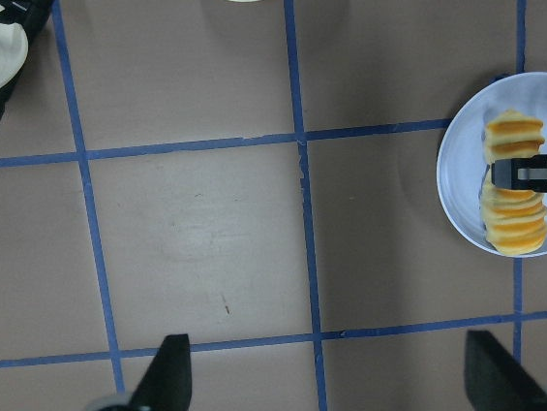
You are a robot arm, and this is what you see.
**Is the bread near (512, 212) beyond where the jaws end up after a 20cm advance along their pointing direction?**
Yes.

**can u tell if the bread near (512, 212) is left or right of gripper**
Right.

